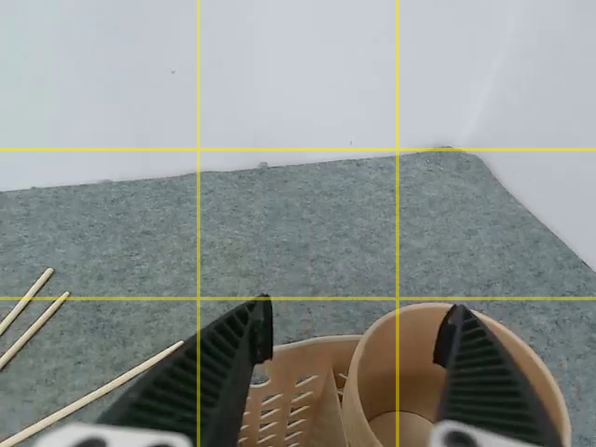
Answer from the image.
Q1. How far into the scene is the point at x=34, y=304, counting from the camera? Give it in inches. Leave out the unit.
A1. 14.1

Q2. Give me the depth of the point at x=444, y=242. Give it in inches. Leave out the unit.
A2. 16.7

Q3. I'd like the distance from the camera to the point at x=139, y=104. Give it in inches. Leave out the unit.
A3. 17.9

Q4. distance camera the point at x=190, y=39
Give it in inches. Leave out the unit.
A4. 16.7

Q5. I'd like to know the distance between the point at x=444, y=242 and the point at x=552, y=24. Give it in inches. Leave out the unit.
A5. 10.8

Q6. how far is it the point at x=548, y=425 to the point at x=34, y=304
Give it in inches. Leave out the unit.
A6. 15.3

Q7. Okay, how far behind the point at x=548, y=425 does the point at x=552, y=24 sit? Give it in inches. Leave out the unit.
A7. 15.3

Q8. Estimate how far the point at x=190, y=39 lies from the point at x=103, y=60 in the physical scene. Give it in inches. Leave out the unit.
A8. 3.4

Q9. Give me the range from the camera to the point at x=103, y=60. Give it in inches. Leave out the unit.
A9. 16.4

